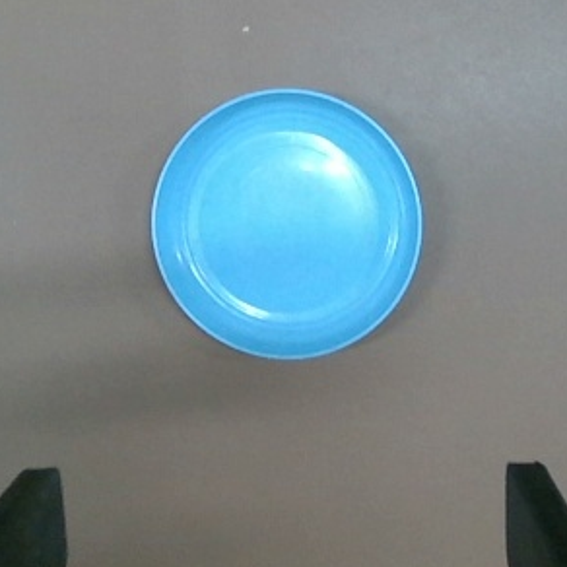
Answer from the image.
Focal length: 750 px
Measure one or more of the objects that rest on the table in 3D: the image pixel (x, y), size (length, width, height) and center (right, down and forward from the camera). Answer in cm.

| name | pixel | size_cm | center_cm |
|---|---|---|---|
| blue plate | [286, 224] | [19.4, 19.1, 2.0] | [0.3, -4.5, 56.2] |

